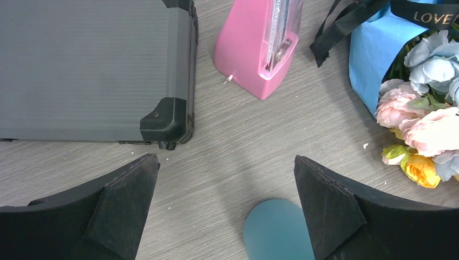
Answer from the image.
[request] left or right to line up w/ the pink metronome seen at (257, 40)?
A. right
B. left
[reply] A
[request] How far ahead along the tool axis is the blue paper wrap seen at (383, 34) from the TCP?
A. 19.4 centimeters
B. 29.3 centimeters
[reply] A
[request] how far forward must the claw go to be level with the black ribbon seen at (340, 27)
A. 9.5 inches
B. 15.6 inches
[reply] A
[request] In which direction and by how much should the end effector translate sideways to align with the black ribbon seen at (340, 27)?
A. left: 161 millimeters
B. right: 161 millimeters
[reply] B
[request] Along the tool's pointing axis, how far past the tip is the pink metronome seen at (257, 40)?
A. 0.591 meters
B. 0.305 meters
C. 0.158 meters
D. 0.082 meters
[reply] C
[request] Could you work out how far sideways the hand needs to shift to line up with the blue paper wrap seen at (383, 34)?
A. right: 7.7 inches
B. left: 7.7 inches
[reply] A
